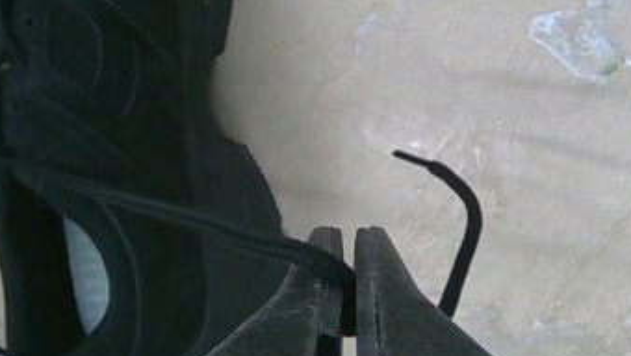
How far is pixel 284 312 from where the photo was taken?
0.330 feet

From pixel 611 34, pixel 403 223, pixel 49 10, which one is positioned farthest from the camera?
pixel 403 223

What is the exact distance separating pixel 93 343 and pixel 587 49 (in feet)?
0.656

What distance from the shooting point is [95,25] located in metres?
0.281

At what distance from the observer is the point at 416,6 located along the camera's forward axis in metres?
0.292

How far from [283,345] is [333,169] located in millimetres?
247

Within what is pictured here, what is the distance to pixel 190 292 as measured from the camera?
1.031 ft

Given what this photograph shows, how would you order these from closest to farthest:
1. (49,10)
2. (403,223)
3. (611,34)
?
(611,34) → (49,10) → (403,223)

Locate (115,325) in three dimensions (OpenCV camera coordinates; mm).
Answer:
(-70, 52, 292)

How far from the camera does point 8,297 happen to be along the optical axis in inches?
12.59

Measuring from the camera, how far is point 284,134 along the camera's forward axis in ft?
1.123

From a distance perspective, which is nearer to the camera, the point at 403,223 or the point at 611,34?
the point at 611,34

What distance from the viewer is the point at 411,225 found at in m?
0.325

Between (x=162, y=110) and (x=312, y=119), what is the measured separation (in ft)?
0.209

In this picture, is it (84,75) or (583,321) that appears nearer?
(84,75)

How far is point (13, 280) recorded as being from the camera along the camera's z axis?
318 millimetres

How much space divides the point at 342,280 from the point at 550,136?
190mm

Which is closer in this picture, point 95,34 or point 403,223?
point 95,34

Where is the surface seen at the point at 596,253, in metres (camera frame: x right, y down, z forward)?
(0.102, 0.027, 0.288)

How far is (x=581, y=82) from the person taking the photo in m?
0.271

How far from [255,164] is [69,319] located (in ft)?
0.325

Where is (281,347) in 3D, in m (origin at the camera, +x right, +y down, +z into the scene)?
(-0.004, 0.018, 0.089)

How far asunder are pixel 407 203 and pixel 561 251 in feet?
0.207
